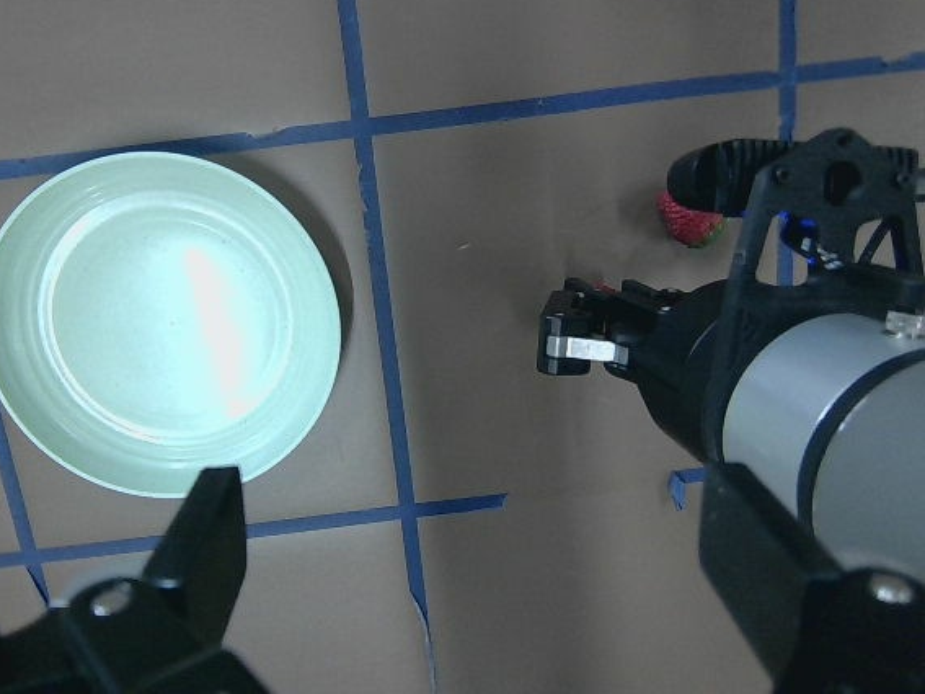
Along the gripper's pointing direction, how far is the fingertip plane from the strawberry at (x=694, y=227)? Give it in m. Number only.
0.267
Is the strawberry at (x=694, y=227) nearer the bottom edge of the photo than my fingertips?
no
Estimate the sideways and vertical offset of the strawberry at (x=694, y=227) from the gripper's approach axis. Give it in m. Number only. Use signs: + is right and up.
[0.133, 0.024]
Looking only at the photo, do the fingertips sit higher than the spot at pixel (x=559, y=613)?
yes
